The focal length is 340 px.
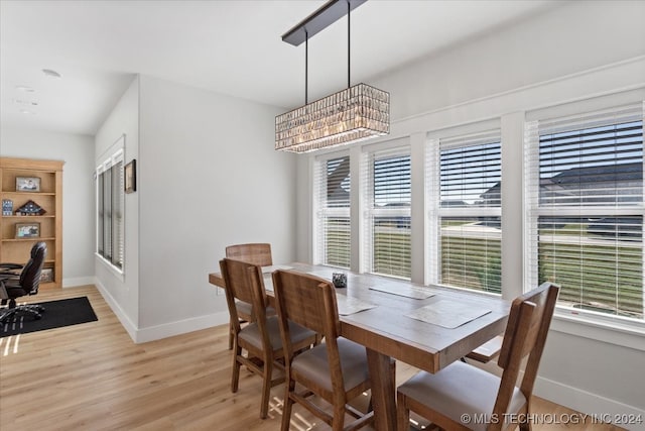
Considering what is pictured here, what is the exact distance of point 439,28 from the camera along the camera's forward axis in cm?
257

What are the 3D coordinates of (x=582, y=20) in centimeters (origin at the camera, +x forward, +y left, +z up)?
(222, -170, 127)

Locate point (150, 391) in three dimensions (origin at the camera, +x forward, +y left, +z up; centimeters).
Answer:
(249, 126, -129)

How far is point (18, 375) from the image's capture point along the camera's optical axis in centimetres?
274

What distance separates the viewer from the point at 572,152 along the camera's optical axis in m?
2.31

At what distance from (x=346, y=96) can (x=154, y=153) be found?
2.30 m

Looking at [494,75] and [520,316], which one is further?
[494,75]

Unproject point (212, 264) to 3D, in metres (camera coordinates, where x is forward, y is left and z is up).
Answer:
(3.88, 1.26, -0.56)

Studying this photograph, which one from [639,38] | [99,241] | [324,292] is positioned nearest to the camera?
[324,292]

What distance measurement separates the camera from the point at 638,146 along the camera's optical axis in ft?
6.79

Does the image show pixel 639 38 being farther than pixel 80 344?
No

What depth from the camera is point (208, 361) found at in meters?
2.97

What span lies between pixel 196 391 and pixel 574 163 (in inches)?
122

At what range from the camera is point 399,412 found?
1.62 metres

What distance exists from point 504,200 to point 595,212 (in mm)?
549

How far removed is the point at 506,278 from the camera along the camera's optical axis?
2.58m

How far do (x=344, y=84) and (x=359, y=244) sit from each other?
178cm

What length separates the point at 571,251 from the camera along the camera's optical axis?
234 cm

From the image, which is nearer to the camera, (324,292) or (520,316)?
(520,316)

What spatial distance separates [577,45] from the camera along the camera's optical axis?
2238mm

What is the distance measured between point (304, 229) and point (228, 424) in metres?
2.74

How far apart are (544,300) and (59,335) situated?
441 cm

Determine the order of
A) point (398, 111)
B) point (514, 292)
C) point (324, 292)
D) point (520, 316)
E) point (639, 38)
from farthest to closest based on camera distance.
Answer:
point (398, 111) > point (514, 292) > point (639, 38) > point (324, 292) > point (520, 316)
